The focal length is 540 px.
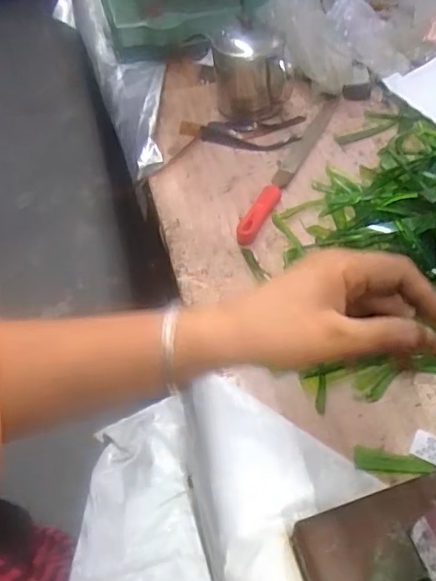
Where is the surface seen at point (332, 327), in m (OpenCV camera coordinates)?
(0.064, 0.020, 0.298)

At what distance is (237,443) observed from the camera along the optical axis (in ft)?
1.394

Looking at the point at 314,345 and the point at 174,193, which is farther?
the point at 174,193

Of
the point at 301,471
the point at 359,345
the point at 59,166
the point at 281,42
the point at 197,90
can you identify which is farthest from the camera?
the point at 59,166

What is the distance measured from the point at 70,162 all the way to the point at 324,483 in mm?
1632

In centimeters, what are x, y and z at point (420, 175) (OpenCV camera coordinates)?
(21.3, -12.1, 54.9)

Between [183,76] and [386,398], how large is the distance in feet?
1.552

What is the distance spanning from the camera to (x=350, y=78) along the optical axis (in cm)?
68.4

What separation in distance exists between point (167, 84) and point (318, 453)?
1.652 feet

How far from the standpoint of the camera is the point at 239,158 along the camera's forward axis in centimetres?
64.6

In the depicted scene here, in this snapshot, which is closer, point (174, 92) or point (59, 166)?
point (174, 92)

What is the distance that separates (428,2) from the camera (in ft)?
2.339

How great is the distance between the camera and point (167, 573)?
0.463 m

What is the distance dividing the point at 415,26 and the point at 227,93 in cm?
30.0

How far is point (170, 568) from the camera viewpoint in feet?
1.534

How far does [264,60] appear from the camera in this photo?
0.620 metres

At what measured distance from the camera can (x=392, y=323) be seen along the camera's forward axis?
0.300 m

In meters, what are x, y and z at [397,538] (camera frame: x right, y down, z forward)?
(0.113, 0.156, 0.337)

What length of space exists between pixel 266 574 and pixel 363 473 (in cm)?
10.0

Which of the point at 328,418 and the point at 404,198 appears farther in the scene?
the point at 404,198

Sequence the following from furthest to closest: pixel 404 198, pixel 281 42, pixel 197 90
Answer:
pixel 197 90 → pixel 281 42 → pixel 404 198

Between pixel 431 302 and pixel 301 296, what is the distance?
8.3cm

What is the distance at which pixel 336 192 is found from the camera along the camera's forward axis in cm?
59.4
